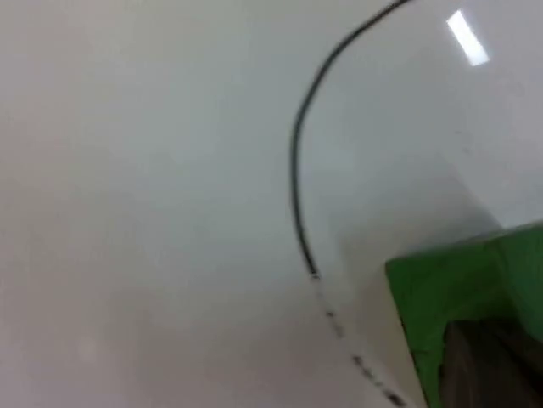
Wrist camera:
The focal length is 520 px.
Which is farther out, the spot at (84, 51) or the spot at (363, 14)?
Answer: the spot at (363, 14)
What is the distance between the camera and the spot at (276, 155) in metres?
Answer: 0.169 m
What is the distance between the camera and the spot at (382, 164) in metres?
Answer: 0.180 m
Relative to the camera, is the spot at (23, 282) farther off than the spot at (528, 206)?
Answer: no
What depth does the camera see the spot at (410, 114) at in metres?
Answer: 0.188 m
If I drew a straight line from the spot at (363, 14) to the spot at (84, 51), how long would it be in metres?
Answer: 0.099 m
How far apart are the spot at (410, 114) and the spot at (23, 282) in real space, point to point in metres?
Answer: 0.136 m
